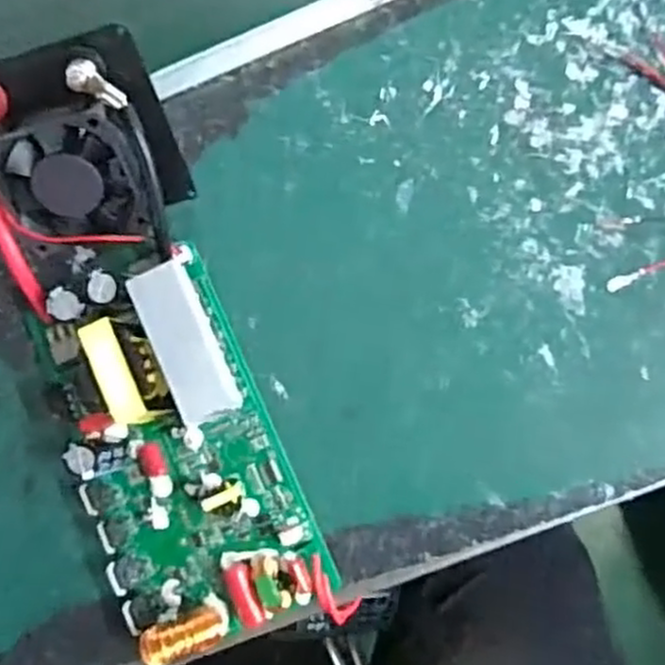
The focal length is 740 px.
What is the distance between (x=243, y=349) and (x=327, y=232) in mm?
72

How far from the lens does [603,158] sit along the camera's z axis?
1.212 ft

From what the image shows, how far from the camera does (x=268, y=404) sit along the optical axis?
37.0 centimetres

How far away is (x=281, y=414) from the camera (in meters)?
0.370

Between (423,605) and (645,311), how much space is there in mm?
294

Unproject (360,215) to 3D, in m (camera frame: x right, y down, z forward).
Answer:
(0.014, -0.059, 0.375)

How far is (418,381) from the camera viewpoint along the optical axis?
368mm

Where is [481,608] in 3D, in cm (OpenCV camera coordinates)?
(10.5, 19.5, 53.0)

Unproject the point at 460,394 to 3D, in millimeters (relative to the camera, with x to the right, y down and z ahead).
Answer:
(62, 30, 366)

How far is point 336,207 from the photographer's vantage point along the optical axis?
0.376 m

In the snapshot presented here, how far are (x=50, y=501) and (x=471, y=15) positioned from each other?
0.327 metres

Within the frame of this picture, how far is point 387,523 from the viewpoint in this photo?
14.28 inches

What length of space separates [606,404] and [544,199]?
0.103 meters

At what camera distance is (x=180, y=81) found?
0.388 metres

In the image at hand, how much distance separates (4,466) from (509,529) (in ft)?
0.845

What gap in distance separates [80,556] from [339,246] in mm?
206

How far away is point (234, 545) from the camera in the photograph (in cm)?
36.2

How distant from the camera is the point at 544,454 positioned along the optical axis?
1.185ft
